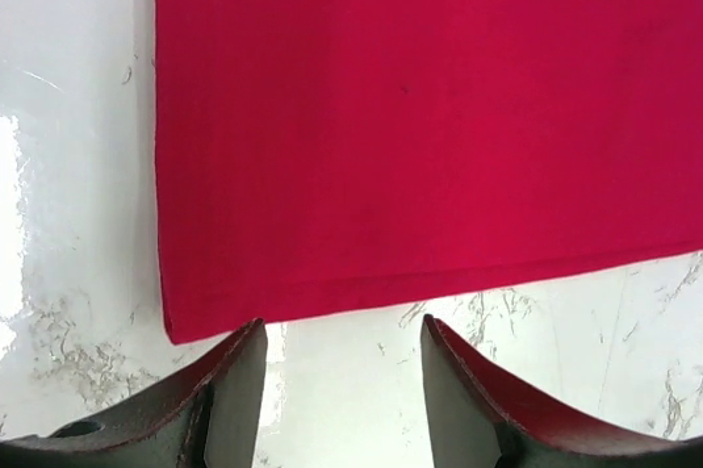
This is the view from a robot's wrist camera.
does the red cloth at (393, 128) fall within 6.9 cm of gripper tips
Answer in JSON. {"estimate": false}
